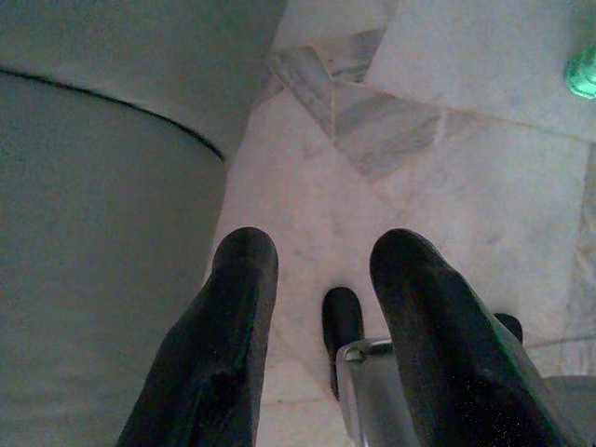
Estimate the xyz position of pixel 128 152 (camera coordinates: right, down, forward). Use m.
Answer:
(-0.147, -0.061, 0.325)

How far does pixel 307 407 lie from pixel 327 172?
0.42 metres

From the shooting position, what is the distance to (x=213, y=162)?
43.0 cm

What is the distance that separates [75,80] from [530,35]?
2.604 ft

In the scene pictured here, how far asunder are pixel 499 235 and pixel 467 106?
24.8cm

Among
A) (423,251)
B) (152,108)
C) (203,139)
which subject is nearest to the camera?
(423,251)

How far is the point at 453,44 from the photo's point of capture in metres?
0.72

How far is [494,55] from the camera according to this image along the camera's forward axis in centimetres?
71.9

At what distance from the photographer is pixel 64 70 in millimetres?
279

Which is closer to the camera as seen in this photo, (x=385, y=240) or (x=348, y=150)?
(x=385, y=240)

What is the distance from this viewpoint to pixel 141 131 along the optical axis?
1.076 feet

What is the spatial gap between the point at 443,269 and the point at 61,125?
314 mm

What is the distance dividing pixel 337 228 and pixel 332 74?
29.6cm

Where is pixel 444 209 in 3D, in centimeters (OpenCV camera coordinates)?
(26.7, -2.6, 69.5)

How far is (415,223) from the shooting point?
2.276ft

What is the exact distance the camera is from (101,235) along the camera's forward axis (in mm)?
312

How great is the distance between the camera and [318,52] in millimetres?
726

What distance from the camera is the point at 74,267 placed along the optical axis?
0.30 meters

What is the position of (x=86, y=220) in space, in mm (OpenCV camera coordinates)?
(-172, -3, 305)

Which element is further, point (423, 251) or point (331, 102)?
point (331, 102)

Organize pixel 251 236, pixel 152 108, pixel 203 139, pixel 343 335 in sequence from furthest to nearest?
pixel 343 335 > pixel 203 139 > pixel 152 108 > pixel 251 236

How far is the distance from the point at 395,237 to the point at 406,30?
75.4 cm

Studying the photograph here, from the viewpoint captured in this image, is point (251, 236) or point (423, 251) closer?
point (423, 251)
